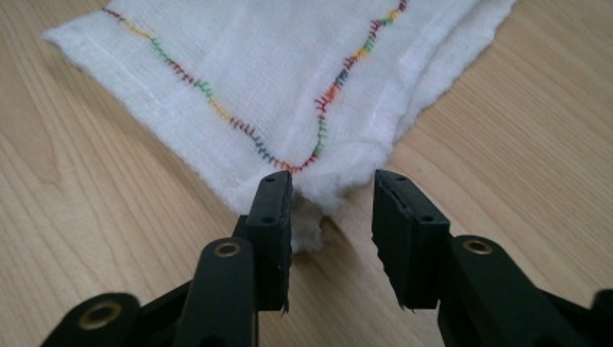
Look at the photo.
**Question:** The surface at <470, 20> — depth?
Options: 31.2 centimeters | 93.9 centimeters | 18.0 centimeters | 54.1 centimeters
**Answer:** 18.0 centimeters

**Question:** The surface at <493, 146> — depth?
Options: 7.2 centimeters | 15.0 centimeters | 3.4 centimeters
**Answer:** 15.0 centimeters

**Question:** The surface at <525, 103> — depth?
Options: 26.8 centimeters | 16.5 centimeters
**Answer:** 16.5 centimeters

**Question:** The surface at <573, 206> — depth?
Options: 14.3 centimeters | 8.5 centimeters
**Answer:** 14.3 centimeters

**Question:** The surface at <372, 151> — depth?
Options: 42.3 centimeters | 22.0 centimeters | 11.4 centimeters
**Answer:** 11.4 centimeters

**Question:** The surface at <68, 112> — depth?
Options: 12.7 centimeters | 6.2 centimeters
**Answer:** 12.7 centimeters

